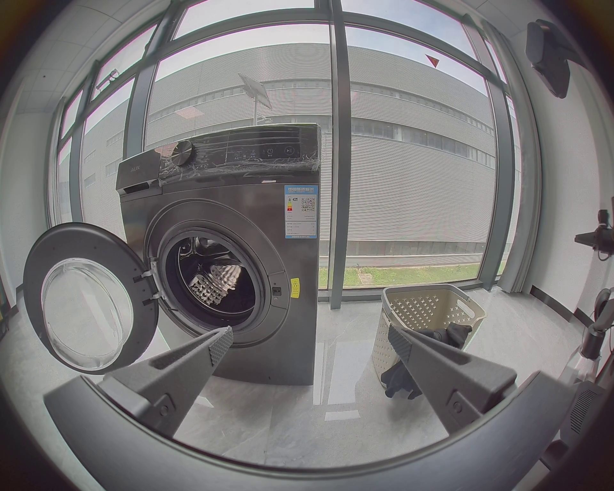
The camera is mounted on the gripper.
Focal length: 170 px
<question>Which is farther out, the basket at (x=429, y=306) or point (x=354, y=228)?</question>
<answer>Point (x=354, y=228) is the farther one.</answer>
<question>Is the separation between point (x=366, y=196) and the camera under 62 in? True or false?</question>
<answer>true</answer>
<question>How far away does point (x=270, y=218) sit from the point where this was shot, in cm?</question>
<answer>It's 33.6 cm away.</answer>
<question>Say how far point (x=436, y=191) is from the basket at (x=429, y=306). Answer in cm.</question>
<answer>About 77.7 cm, straight-line.</answer>
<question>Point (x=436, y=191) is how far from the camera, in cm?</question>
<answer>I'd estimate 91.9 cm.</answer>
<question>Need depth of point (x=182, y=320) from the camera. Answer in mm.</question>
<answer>The depth is 440 mm.</answer>
